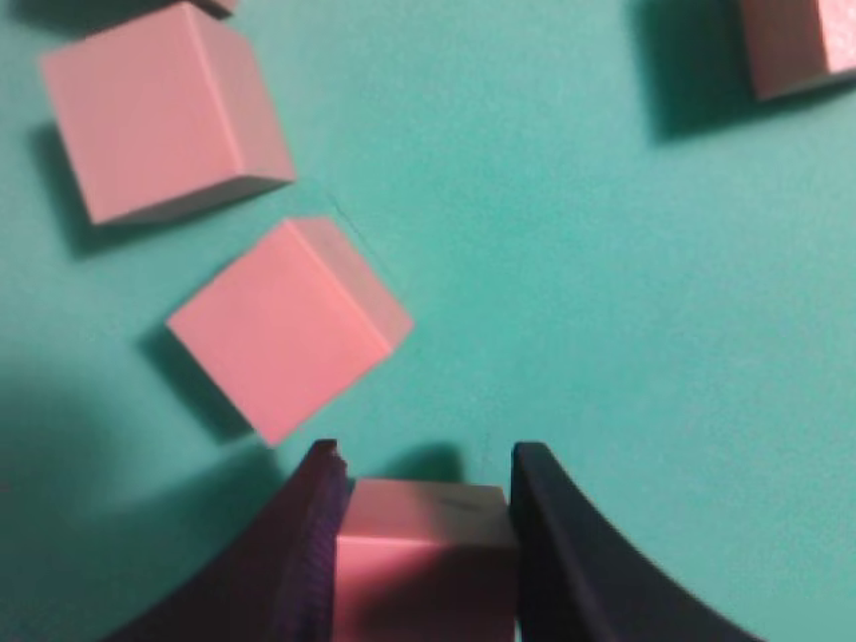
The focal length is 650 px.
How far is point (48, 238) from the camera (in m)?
0.149
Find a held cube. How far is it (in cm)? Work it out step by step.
Location: (425, 557)
Edges: (336, 560), (516, 560)
Apparent size = 516 - 336 = 180 px
Physical size ~ 2.7 cm
Depth = focal length * physical size / apparent size = 650 * 2.7 / 180 = 9.8 cm
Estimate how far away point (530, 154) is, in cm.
13.6
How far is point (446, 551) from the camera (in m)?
0.100
